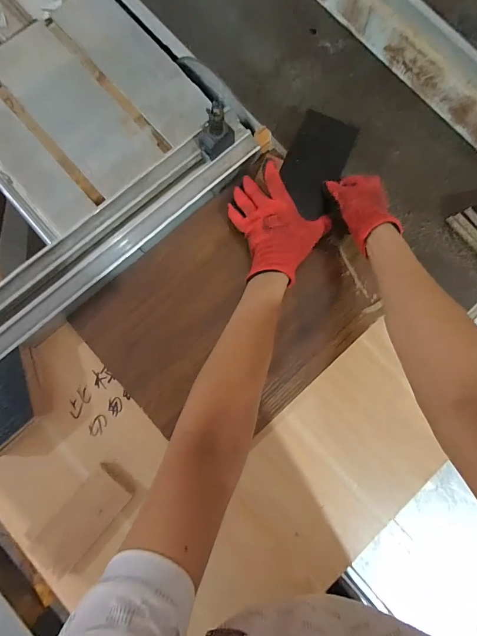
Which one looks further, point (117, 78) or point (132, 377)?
point (117, 78)

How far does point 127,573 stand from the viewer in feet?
0.802

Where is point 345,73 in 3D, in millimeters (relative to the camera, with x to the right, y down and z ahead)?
(197, -447, 622)

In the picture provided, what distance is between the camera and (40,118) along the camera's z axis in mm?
584

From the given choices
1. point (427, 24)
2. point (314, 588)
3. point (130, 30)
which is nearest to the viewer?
point (314, 588)

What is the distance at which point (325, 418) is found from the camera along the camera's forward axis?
0.514 metres

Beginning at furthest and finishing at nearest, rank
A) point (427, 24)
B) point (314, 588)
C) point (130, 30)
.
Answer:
point (130, 30), point (427, 24), point (314, 588)

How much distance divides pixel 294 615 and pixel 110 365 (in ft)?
1.250

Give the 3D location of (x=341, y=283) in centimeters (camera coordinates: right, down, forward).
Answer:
(16.6, -5.5, 54.4)

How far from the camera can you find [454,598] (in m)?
0.502

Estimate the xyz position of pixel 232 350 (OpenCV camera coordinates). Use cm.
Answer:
(-0.7, 3.6, 38.0)

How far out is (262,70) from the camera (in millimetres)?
626

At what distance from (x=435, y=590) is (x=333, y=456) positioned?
0.807 feet

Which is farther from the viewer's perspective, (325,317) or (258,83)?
(258,83)

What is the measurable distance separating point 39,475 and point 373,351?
53.3 cm

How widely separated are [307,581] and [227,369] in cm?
36.4

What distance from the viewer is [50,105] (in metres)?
0.589

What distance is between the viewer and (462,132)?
606 mm

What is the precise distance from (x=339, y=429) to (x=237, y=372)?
0.776 feet

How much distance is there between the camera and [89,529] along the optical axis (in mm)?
483

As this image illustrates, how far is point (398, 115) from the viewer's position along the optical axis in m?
0.625

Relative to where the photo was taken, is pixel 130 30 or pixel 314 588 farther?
pixel 130 30

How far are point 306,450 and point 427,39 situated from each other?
0.694 meters
